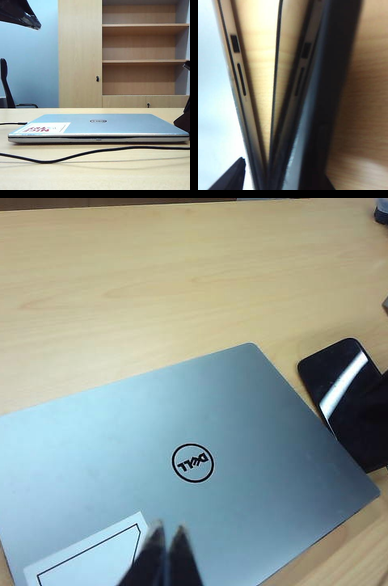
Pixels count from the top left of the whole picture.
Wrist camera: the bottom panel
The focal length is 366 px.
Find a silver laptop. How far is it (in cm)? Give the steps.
Location: (183, 457)
Opposite edges: (0, 538), (334, 439)
Apparent span = √((334 − 0)² + (538 − 439)²) = 348 px
Physical span ≈ 32.3 cm
Depth = focal length × physical span / apparent span = 366 × 32.3 / 348 = 34.0 cm
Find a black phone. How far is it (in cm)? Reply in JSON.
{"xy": [356, 404], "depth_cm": 43.9}
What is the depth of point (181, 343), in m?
0.468
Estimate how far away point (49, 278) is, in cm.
48.4
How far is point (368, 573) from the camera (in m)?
0.339
